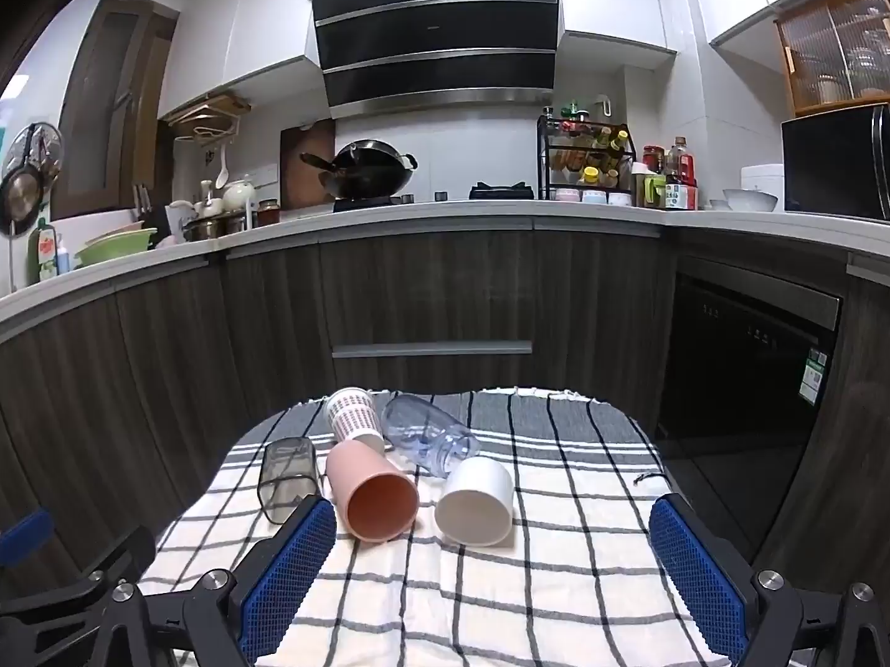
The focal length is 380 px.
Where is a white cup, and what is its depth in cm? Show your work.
Location: (474, 512)
Endpoints: (438, 499), (512, 502)
Span in the image = sqrt((512 - 438)^2 + (502 - 499)^2) = 74 px
True span: about 6.4 cm
Depth = focal length * true span / span in the image = 380 * 6.4 / 74 = 32.9 cm
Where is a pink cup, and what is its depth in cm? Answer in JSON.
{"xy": [377, 501], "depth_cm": 36.2}
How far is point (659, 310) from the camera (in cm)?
102.6
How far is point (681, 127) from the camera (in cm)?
99.6
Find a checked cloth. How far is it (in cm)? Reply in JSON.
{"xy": [553, 647], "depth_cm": 23.0}
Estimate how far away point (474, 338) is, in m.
1.079
